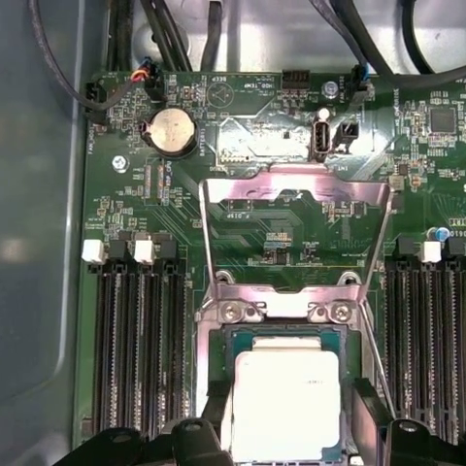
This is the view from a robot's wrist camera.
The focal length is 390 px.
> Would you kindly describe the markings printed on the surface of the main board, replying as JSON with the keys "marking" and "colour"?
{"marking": "small printed lettering and component outlines", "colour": "white"}
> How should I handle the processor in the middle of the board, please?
Gently, by its edges
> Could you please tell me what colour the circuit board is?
The circuit board is green.
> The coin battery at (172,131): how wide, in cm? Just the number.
2.2
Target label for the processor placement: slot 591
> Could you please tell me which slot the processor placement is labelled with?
Slot 591
